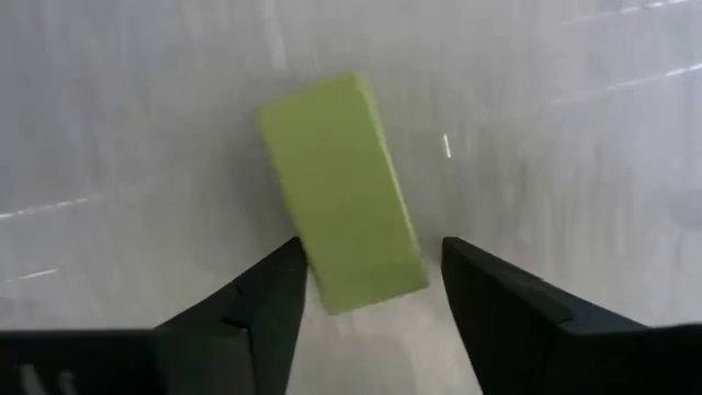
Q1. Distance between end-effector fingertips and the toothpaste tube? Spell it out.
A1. Not visible

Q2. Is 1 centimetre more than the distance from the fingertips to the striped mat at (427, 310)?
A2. Not found

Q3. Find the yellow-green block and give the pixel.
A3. (341, 192)

